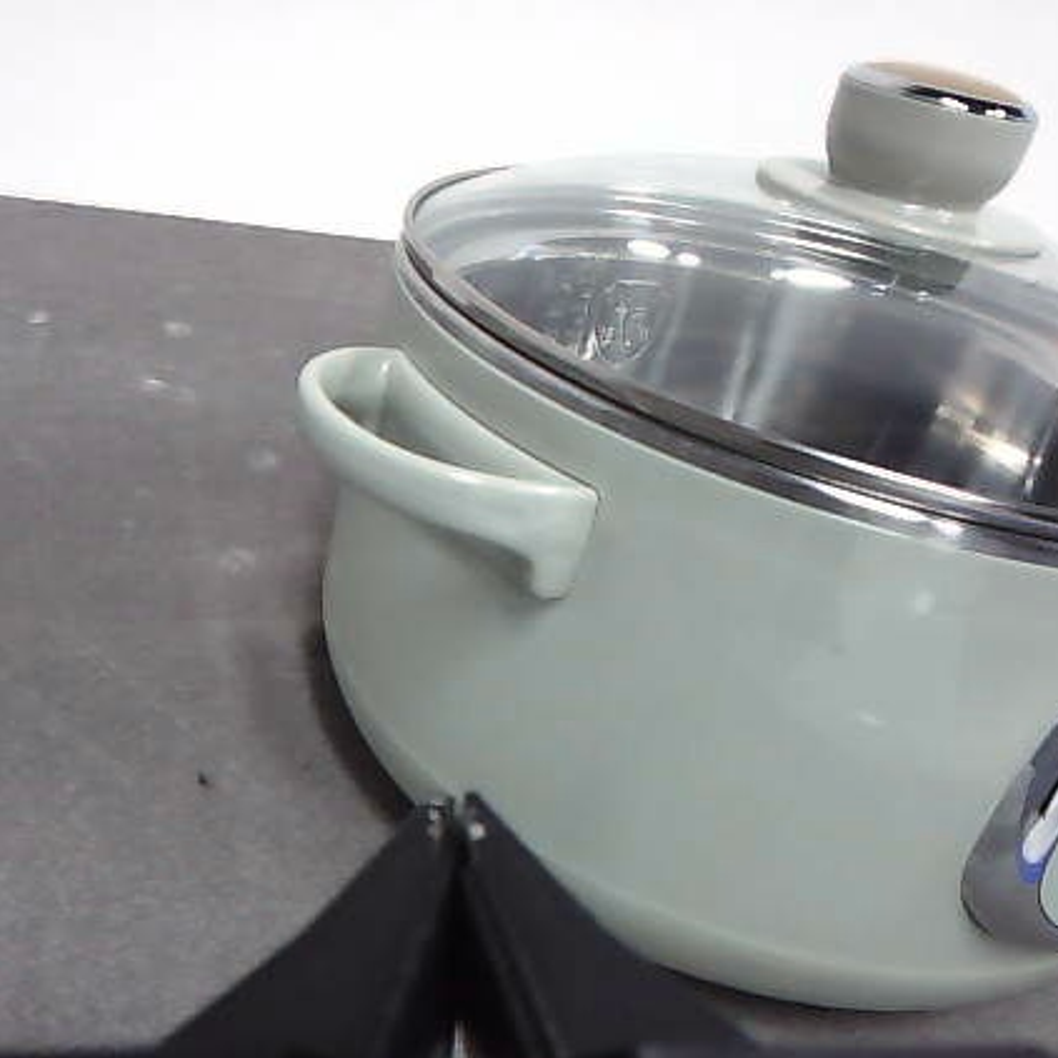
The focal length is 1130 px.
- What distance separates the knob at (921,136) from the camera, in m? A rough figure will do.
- ~0.25 m
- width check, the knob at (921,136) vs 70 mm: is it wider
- nope
